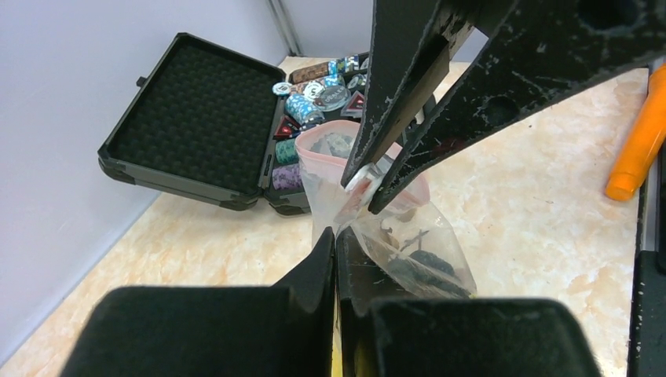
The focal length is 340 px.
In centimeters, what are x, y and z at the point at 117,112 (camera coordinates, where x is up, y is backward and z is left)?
(13.1, -58.2, 38.3)

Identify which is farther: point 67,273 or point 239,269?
point 67,273

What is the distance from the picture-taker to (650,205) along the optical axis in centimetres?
37.5

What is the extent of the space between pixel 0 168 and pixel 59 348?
26.8 centimetres

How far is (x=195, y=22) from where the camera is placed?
66.5 centimetres

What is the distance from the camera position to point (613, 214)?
1.253ft

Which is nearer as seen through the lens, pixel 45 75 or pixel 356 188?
pixel 356 188

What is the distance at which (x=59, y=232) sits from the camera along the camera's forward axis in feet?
1.786

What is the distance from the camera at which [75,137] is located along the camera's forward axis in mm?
538

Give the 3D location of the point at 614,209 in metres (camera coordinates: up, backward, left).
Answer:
(-0.024, -0.385, -0.317)

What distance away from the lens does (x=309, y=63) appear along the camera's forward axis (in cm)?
79.5

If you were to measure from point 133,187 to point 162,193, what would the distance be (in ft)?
0.164

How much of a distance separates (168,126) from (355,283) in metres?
0.514

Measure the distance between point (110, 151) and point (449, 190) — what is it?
0.454 metres

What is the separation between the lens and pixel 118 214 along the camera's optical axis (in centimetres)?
61.5

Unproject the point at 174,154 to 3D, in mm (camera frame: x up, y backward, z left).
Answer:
(50, -491, 238)

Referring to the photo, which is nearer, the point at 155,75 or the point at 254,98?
the point at 155,75

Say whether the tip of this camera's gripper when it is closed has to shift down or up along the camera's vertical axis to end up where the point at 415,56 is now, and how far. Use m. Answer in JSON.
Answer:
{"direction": "up", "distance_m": 0.052}

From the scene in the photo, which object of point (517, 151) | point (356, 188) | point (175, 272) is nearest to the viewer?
point (356, 188)

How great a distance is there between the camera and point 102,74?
0.550 m

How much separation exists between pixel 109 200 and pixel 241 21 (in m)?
0.467

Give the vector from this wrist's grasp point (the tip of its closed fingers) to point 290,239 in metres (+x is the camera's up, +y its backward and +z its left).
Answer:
(-0.053, -0.340, 0.069)

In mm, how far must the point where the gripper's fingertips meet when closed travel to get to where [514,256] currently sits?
316

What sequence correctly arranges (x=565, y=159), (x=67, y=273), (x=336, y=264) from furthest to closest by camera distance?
(x=67, y=273)
(x=565, y=159)
(x=336, y=264)

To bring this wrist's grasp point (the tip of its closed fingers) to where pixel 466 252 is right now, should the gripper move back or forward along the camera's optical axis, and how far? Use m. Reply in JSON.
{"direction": "forward", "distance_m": 0.255}

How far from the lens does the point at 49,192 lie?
1.715ft
